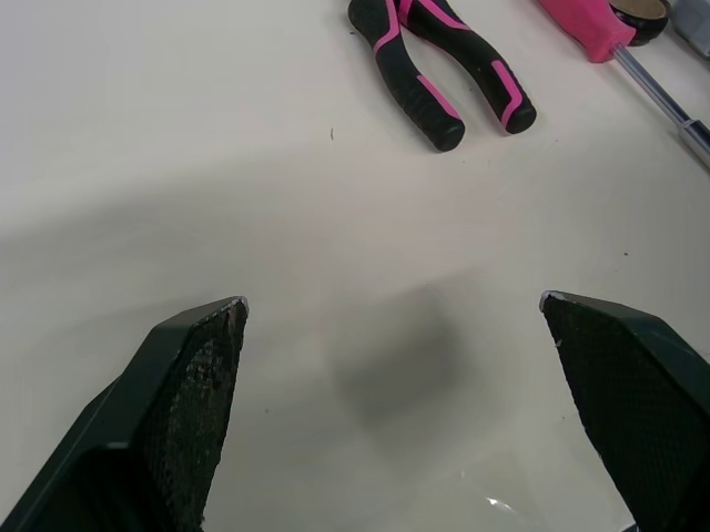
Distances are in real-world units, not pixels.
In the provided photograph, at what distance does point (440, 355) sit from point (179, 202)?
94 mm

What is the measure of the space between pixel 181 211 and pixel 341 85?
8.1cm

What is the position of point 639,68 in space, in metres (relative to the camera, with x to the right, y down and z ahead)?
(0.133, -0.095, 0.202)

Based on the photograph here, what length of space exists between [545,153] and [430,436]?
11.9 centimetres

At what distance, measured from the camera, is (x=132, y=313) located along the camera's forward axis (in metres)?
0.116

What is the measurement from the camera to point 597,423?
0.081 metres

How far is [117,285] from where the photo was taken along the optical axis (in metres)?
0.120

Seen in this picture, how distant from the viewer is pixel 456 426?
0.391 ft

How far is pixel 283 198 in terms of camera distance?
0.470 ft

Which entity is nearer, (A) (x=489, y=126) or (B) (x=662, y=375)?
(B) (x=662, y=375)

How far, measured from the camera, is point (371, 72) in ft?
0.577

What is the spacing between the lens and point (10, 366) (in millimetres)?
106

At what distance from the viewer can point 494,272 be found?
0.464ft

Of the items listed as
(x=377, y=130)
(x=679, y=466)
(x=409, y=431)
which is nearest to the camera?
(x=679, y=466)

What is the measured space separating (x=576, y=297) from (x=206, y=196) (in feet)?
0.361

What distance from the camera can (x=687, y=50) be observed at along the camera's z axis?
0.730 ft

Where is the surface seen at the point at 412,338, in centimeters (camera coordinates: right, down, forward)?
(1.6, 2.0, 12.9)

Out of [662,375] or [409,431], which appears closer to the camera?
[662,375]

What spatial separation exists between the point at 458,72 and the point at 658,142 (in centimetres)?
9.2

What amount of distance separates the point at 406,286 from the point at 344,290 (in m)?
0.020

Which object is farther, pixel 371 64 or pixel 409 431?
pixel 371 64

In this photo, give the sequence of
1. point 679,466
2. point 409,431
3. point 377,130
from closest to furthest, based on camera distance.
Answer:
point 679,466
point 409,431
point 377,130

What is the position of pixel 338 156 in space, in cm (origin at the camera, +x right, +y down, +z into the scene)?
(-0.7, -4.0, 15.5)
